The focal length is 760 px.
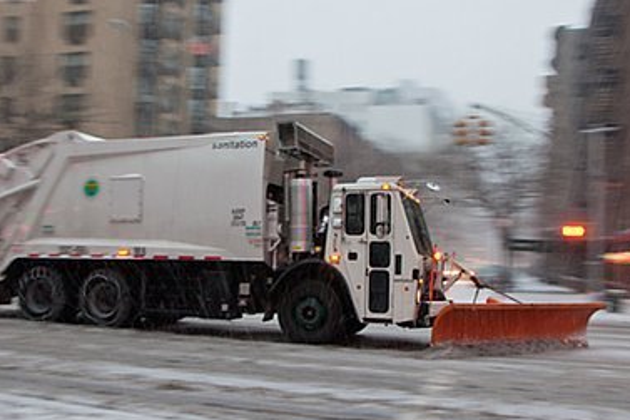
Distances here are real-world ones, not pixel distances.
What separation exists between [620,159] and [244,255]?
93.3 feet

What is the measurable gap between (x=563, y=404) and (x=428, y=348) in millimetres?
4031

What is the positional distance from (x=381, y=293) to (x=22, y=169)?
723 cm

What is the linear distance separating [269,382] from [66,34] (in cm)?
4060

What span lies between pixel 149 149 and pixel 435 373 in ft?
21.1

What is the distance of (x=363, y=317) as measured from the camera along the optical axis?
11257 mm

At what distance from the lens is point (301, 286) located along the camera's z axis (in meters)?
11.8

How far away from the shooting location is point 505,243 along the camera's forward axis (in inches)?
1352

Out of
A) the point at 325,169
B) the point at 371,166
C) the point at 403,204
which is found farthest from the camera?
the point at 371,166

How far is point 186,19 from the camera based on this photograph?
53.4 metres

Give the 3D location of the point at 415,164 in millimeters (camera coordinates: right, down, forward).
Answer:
(6863, -3095, 52814)

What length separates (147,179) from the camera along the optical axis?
12.8 m

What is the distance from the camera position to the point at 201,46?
55.8 meters

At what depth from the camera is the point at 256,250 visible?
11.8m

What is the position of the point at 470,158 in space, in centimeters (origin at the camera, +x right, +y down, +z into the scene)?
(770, -257, 3830)

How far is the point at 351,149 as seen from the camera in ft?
187

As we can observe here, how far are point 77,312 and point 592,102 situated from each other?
2918 cm

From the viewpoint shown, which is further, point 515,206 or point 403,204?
point 515,206

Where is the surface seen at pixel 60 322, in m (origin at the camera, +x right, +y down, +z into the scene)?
(-4.56, 2.01, 13.56)

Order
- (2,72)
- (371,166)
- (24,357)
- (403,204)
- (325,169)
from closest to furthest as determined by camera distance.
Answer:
(24,357) → (403,204) → (325,169) → (2,72) → (371,166)

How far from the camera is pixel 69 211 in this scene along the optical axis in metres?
13.4

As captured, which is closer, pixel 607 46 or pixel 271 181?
pixel 271 181

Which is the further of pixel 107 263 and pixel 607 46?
pixel 607 46
